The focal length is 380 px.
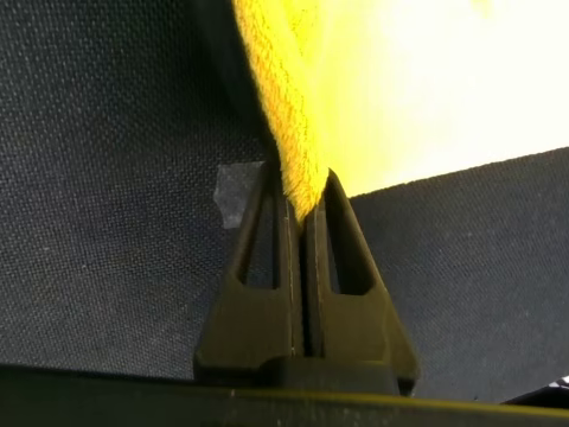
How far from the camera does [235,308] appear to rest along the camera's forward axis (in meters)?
0.073

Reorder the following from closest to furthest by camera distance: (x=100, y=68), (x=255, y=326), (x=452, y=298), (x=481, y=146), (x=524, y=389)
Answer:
1. (x=255, y=326)
2. (x=100, y=68)
3. (x=481, y=146)
4. (x=452, y=298)
5. (x=524, y=389)

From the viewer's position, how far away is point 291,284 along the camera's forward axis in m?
0.079

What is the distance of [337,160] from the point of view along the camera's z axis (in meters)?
0.135

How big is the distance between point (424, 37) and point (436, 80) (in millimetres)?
16

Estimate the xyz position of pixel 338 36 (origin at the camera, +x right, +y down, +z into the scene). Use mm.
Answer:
(16, -53, 115)

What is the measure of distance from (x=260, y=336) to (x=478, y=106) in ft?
0.408

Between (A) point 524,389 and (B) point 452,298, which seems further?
(A) point 524,389

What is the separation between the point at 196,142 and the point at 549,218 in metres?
0.187

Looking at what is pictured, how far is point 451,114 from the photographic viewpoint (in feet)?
0.471

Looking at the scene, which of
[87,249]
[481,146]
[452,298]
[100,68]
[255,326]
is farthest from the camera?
[452,298]

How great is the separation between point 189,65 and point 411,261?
13.0 cm

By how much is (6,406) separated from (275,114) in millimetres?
77

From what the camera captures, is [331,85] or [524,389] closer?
[331,85]

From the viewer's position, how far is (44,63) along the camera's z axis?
3.71 inches

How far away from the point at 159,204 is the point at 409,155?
92 mm

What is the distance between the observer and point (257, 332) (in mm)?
70

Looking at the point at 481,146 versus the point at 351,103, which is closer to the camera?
the point at 351,103

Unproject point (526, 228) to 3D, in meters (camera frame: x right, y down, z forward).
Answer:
(0.122, 0.008, 0.203)

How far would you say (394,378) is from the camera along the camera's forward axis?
6.6 cm

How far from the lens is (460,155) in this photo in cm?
15.6

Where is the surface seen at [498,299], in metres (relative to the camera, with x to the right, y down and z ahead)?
(0.119, 0.048, 0.223)

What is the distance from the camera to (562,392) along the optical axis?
0.417 m
